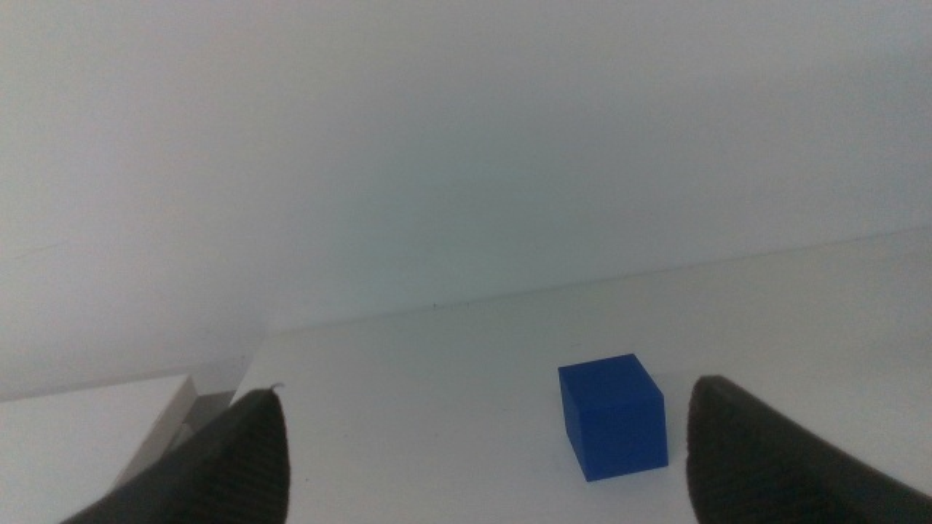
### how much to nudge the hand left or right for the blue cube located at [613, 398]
right: 8.1 centimetres

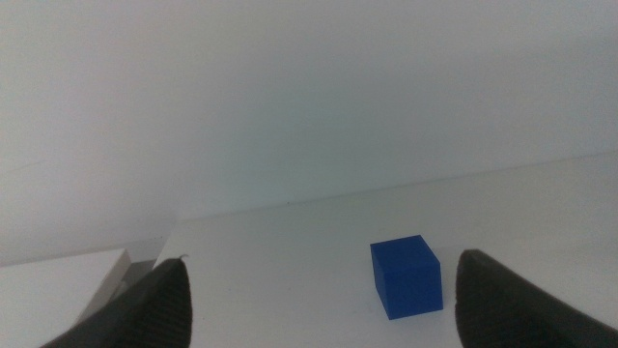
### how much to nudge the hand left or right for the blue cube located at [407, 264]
right: 8.1 centimetres

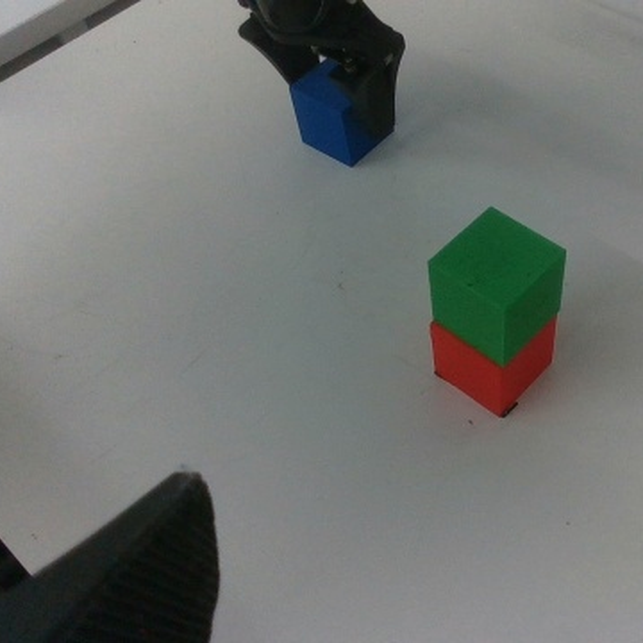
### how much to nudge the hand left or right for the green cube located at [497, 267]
right: 3.2 centimetres

